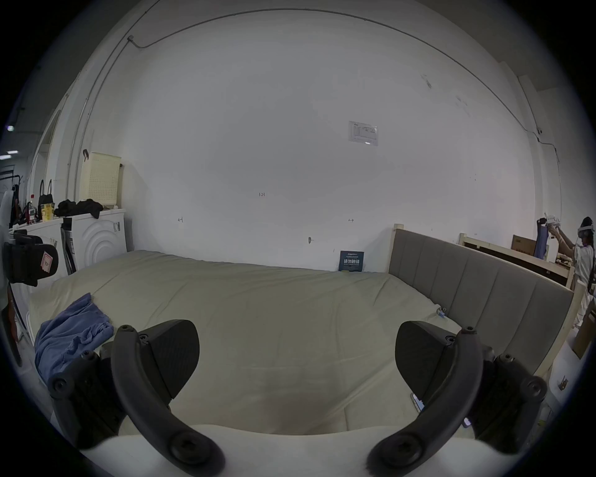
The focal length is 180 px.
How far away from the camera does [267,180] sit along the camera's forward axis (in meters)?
1.118

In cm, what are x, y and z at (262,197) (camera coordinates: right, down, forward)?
(-23.8, -27.4, 113.8)

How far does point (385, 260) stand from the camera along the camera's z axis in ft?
4.010

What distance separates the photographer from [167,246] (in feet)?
3.892

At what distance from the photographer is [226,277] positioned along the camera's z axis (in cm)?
87.0

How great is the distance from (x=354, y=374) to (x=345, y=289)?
50.5 centimetres

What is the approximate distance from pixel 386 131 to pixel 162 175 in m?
1.785

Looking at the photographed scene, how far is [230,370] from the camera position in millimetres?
334

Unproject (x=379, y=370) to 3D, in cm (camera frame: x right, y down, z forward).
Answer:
(21.7, 35.0, 34.9)

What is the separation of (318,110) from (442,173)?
1.137 meters

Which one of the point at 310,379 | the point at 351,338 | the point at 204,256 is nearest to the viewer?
the point at 310,379

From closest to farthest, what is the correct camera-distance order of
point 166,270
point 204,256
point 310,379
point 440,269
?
point 310,379, point 440,269, point 166,270, point 204,256

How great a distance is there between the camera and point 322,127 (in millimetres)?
1053

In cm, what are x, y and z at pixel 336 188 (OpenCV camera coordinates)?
(25.3, -33.7, 113.1)

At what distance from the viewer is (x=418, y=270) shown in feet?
2.577

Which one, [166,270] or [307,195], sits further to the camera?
[307,195]

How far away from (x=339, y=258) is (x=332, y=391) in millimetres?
963

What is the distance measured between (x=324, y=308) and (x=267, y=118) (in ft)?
4.008

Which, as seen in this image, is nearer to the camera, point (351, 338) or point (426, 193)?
point (351, 338)

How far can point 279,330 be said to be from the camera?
518 mm

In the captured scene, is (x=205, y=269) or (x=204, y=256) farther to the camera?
(x=204, y=256)

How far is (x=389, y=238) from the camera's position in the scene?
1194 millimetres

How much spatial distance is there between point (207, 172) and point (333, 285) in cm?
112.0
